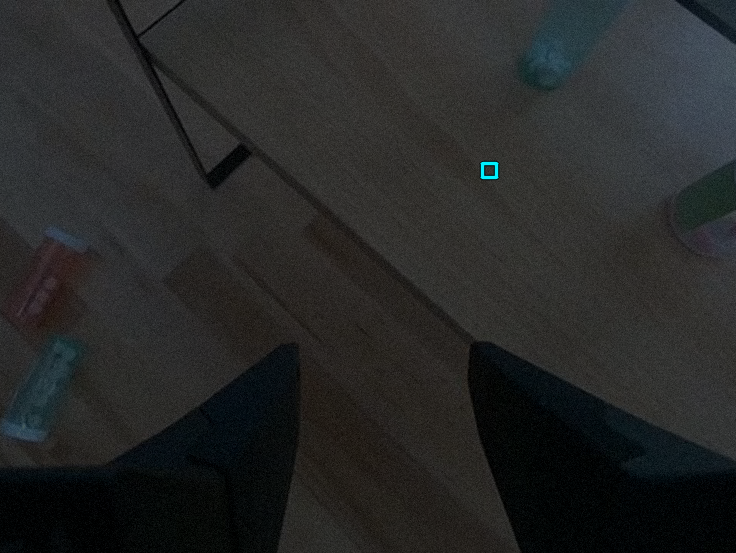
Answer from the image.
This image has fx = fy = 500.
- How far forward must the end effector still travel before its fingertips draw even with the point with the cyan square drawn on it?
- 4.7in
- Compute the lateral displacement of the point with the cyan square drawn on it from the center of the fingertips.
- Right: 2.0in
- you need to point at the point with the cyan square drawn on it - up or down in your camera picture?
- Up
